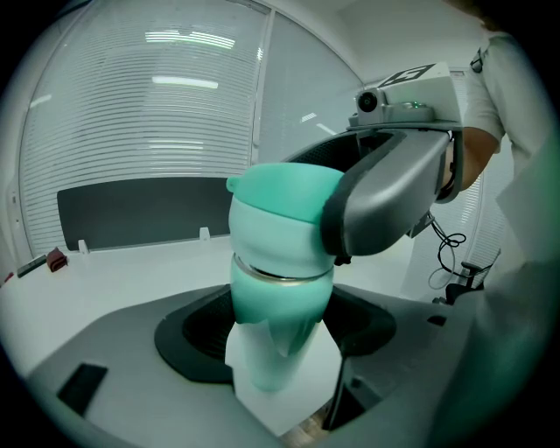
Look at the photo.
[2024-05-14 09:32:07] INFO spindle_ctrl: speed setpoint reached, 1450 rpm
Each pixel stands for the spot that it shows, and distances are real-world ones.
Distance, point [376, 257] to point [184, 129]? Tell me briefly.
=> Best guess: 898 mm.
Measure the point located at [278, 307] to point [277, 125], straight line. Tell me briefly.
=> I'd say 764 mm.
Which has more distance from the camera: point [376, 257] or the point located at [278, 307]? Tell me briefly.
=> I'd go with point [376, 257].
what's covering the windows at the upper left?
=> White horizontal blinds
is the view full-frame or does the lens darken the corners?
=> Fisheye view with dark corners
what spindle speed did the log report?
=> 1450 rpm
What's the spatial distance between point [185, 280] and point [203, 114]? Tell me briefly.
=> About 600 mm.
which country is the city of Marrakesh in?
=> Marrakesh is in Morocco.
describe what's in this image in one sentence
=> A wrist or gripper camera view of grey and black gripper parts around a mint-green cup-like object, with a white table, a dark panel and windows with blinds behind.
